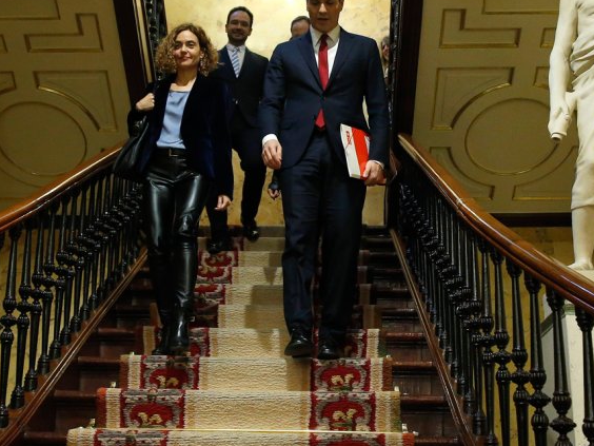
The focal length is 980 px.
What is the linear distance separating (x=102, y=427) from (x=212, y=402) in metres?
0.41

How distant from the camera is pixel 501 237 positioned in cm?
317

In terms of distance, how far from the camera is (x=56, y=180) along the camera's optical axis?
4.13 m

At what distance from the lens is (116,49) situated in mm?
5973

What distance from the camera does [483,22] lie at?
18.8 ft

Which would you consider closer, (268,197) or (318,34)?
(318,34)

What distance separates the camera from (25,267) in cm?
376

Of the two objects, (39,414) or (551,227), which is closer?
(39,414)

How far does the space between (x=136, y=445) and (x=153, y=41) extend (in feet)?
11.3

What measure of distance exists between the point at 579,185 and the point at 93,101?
324cm

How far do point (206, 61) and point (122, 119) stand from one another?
228cm

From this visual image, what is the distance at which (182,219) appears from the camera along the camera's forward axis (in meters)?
3.85

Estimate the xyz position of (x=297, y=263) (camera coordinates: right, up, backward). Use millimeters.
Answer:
(2, -156, -3824)

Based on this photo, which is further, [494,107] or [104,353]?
[494,107]

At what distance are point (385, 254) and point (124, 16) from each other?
2.10 meters

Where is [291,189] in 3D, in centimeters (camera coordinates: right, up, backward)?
(-2, 13, -386)

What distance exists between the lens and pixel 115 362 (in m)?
3.95

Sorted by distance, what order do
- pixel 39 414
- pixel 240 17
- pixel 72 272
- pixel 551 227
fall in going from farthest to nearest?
pixel 551 227
pixel 240 17
pixel 72 272
pixel 39 414

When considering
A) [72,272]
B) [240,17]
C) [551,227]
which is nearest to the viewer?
[72,272]

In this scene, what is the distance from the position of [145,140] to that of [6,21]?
2.37 meters

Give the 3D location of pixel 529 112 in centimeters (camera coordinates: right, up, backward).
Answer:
(147, 70, -622)

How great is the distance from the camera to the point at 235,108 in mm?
5407

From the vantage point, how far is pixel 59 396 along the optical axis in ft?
12.0
